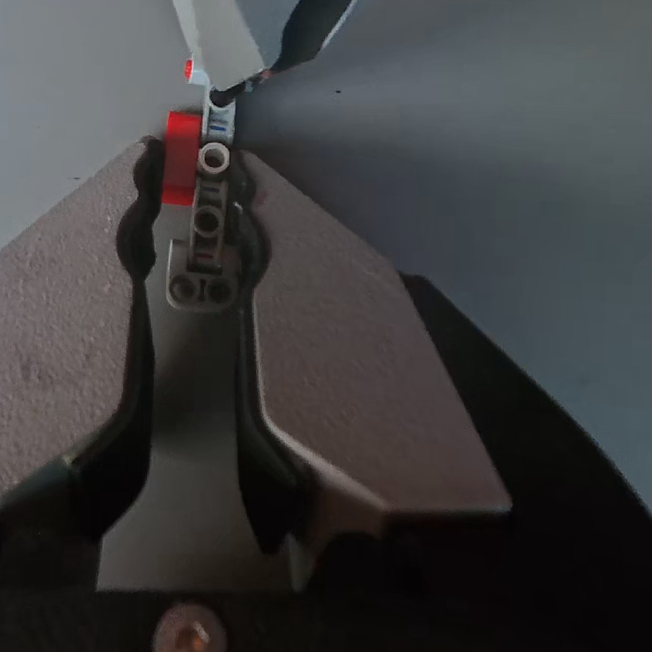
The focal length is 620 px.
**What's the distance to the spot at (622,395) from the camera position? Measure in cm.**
18.0 cm

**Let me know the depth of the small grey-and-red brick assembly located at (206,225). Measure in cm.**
14.3 cm

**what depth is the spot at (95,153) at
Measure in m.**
0.138 m

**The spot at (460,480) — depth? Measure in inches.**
2.9 in

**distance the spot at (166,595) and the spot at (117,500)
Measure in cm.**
2.4 cm

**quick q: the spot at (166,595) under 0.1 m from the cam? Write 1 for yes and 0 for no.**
1

